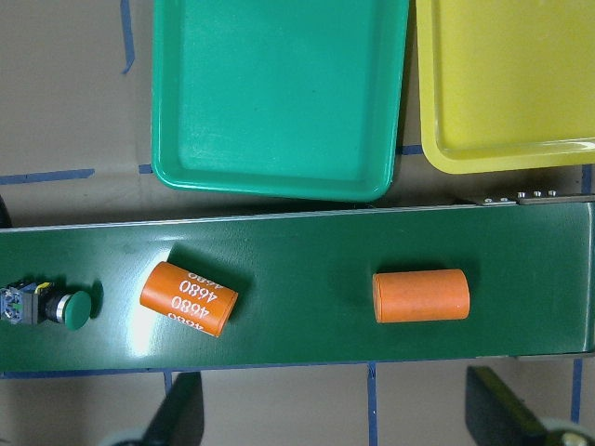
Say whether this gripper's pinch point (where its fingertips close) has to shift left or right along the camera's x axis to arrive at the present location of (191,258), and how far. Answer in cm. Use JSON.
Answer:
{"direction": "left", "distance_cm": 12.1}

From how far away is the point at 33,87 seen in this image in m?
0.474

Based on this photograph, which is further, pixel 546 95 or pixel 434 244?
pixel 546 95

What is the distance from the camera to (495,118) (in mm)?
457

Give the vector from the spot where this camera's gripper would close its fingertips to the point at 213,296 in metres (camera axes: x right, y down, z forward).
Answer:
(-0.095, 0.012, 0.243)

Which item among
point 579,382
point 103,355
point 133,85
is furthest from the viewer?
point 579,382

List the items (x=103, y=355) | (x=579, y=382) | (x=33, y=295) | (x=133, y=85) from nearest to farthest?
1. (x=33, y=295)
2. (x=103, y=355)
3. (x=133, y=85)
4. (x=579, y=382)

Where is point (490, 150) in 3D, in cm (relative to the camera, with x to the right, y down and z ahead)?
(20.0, -7.5, 45.9)

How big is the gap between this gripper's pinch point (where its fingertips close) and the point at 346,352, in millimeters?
280

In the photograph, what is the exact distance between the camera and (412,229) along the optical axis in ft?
1.342

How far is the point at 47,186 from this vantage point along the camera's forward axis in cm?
49.1

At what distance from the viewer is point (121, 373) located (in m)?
0.522

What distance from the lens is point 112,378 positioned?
524 millimetres

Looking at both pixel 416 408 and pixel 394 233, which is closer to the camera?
pixel 394 233

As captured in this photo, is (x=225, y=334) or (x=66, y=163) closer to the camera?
(x=225, y=334)

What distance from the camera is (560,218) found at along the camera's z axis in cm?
40.0

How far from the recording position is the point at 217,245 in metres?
0.419

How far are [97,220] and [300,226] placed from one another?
0.817ft

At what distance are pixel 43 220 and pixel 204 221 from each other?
22.2 cm

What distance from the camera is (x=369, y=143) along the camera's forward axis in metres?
0.465

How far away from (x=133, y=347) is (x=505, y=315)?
0.371 meters

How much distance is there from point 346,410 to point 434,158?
315 millimetres

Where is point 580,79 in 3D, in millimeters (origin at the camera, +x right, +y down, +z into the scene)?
(290, -147, 447)

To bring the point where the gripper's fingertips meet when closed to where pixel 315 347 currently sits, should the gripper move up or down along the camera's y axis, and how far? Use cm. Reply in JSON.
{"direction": "down", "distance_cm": 6.7}

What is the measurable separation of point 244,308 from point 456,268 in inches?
8.31

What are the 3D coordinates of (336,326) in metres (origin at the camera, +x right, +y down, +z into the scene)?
(0.033, 0.106, 0.426)

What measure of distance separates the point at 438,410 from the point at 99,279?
41.1 cm
